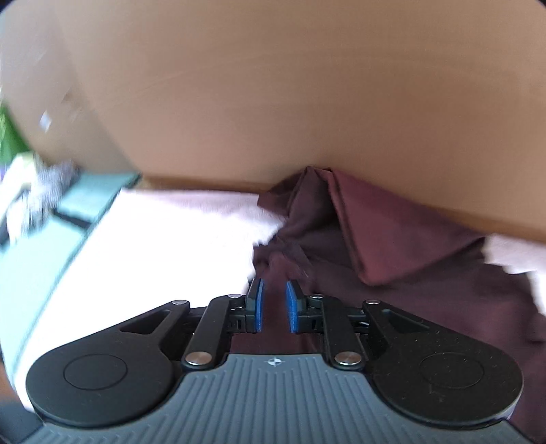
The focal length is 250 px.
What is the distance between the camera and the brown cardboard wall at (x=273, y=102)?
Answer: 8.3 in
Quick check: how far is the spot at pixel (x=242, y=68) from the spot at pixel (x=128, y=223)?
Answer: 9.9 in
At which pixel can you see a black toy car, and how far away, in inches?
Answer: I can't answer that: there isn't a black toy car in the photo.
